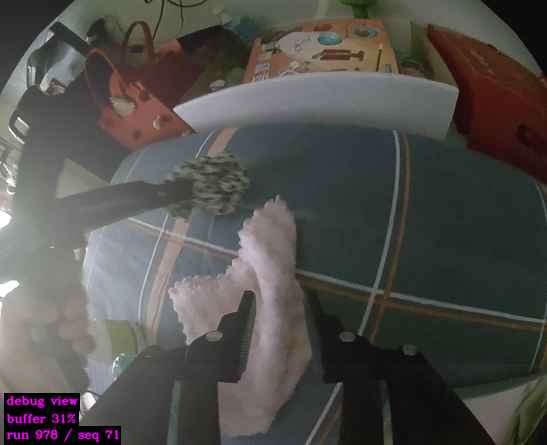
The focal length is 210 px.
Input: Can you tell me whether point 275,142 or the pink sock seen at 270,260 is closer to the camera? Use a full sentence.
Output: Comparing how far point 275,142 and the pink sock seen at 270,260 are from the camera, the nearer is the pink sock seen at 270,260.
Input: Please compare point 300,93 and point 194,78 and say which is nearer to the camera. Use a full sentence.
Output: In the comparison between point 300,93 and point 194,78, the closer to the camera is point 300,93.
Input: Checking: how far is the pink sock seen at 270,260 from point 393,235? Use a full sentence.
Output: Measured in 3D, the distance from the pink sock seen at 270,260 to point 393,235 is 9 centimeters.
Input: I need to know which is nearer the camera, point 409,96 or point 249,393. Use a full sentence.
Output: When point 409,96 and point 249,393 are compared by distance to the camera, the closer is point 249,393.
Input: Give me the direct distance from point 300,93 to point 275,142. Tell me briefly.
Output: Going straight from point 300,93 to point 275,142 covers 7 centimeters.
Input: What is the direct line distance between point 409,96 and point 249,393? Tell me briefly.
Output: From point 409,96 to point 249,393 it is 30 centimeters.
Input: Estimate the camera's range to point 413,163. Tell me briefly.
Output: The distance between the lens and point 413,163 is 15 centimeters.
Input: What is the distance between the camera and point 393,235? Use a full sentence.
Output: From where the picture was taken, point 393,235 is about 14 centimeters away.
